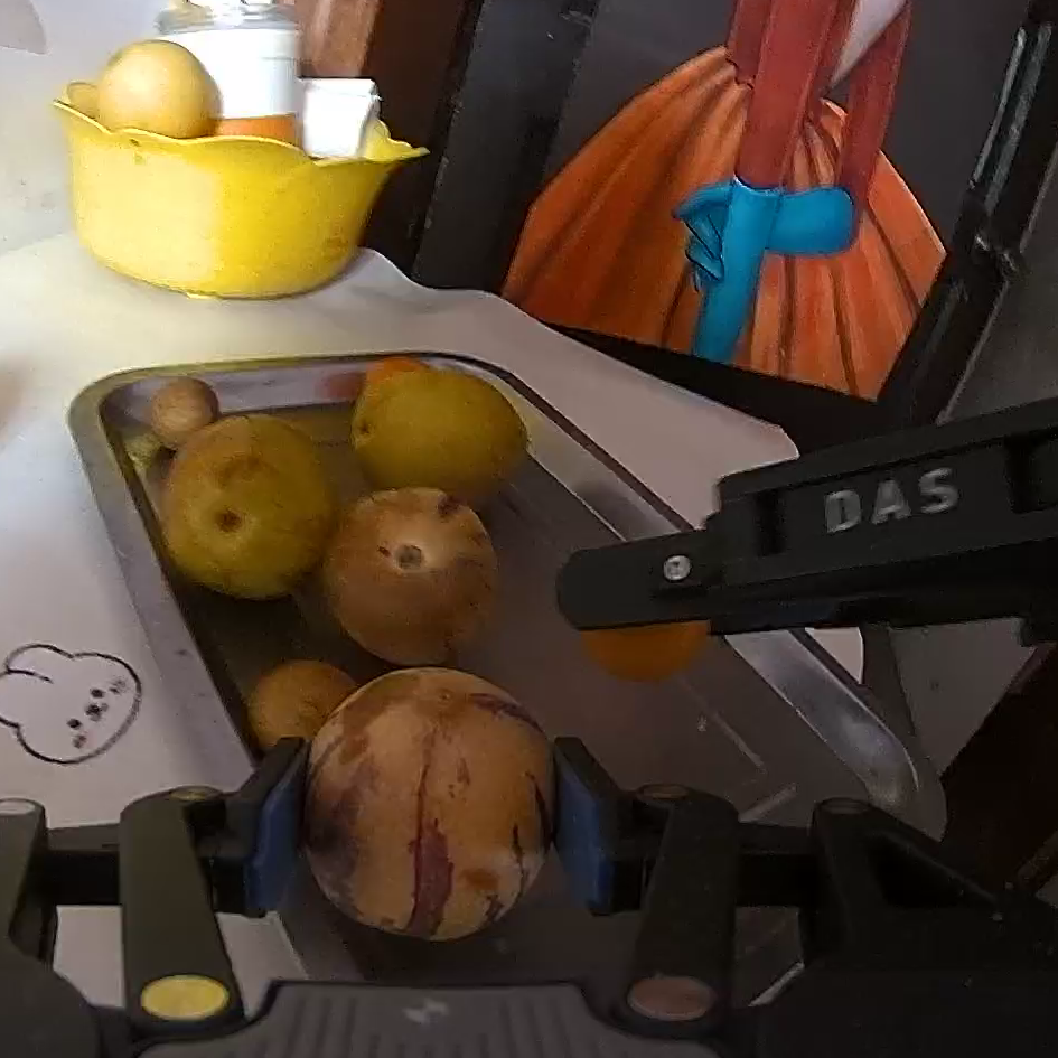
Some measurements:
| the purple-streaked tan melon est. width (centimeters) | 3.9 |
